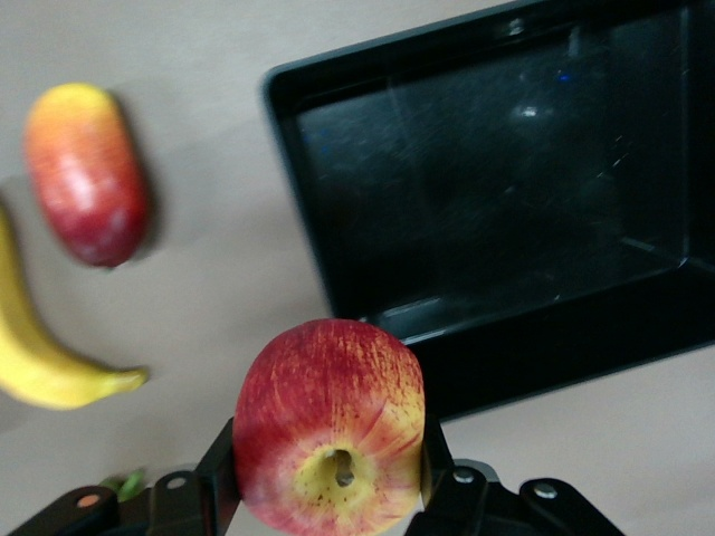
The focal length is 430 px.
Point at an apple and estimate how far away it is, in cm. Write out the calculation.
Pixel: (329, 421)
Endpoints: (234, 427), (422, 427)
Span in the image = 422 - 234 = 188 px
Actual span: about 5.9 cm
Depth = focal length * actual span / span in the image = 430 * 5.9 / 188 = 13.5 cm
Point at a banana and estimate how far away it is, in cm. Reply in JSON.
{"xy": [43, 374], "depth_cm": 33.5}
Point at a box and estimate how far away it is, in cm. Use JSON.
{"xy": [499, 168], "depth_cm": 34.5}
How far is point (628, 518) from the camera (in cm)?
48.3
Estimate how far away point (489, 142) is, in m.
0.34
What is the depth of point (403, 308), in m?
0.38
